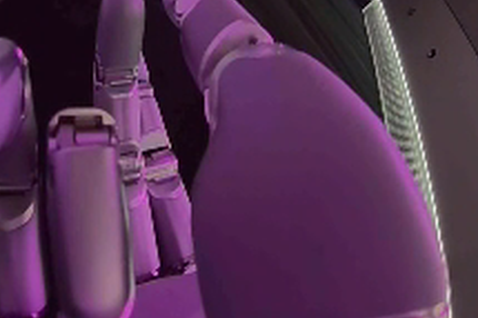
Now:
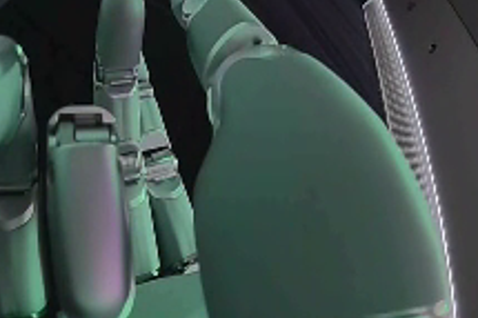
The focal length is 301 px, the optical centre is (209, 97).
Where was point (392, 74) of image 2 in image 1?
[391, 80]
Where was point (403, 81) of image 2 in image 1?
[401, 84]
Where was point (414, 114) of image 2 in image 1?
[412, 117]
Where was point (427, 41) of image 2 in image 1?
[427, 46]
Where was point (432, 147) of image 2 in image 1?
[430, 154]
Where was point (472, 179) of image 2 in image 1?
[469, 185]
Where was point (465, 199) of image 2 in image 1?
[462, 205]
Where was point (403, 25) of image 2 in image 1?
[403, 31]
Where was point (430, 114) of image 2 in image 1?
[428, 120]
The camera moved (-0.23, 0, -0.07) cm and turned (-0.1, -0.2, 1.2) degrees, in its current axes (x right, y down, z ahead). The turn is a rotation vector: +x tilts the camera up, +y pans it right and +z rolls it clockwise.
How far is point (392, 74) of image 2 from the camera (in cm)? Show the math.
In image 1: (391, 80)
Lens distortion: too large to triangulate
Estimated depth ≈ 201.0 cm
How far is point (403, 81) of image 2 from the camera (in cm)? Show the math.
In image 1: (401, 84)
Lens distortion: too large to triangulate
Estimated depth ≈ 189.3 cm
